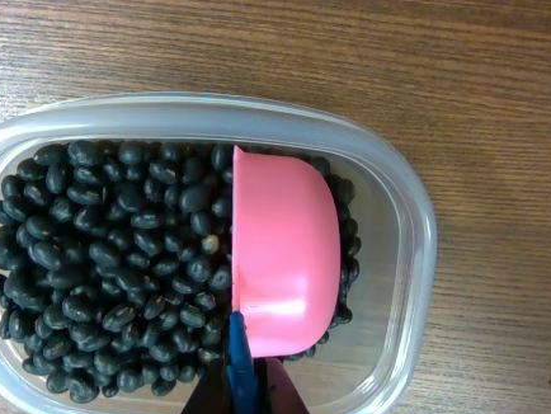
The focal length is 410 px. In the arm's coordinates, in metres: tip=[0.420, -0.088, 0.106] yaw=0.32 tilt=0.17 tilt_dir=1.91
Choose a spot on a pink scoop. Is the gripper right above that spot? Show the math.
Pink scoop: pixel (286, 249)
Where the gripper would land: (247, 321)
Gap right in the image ≈ 0.011 m
Gap up in the image ≈ 0.021 m
Image right, in the arm's axes = (cos(yaw), sin(yaw)) = (cos(0.32), sin(0.32)) = (0.949, 0.315)
Image up, in the arm's axes = (-sin(yaw), cos(yaw)) = (-0.315, 0.949)
Move = gap right × image right + gap up × image up = 0.011 × (0.949, 0.315) + 0.021 × (-0.315, 0.949) = (0.004, 0.023) m
Target = tip + move = (0.420, -0.088) + (0.004, 0.023) = (0.424, -0.065) m
Length of the move = √(0.004² + 0.023²) = 0.023 m
Lined up (within 0.02 m)? 0.023 ≥ 0.02, so no
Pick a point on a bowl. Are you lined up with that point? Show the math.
Bowl: pixel (348, 367)
Where the gripper would land: (247, 321)
Gap right in the image ≈ 0.054 m
Gap up in the image ≈ -0.073 m
Image right, in the arm's axes = (cos(yaw), sin(yaw)) = (cos(0.32), sin(0.32)) = (0.949, 0.315)
Image up, in the arm's axes = (-sin(yaw), cos(yaw)) = (-0.315, 0.949)
Move = gap right × image right + gap up × image up = 0.054 × (0.949, 0.315) + (-0.073) × (-0.315, 0.949) = (0.074, -0.052) m
Target = tip + move = (0.420, -0.088) + (0.074, -0.052) = (0.494, -0.140) m
Length of the move = √(0.074² + (-0.052)²) = 0.090 m
Lined up (within 0.02 m)? 0.090 ≥ 0.02, so no
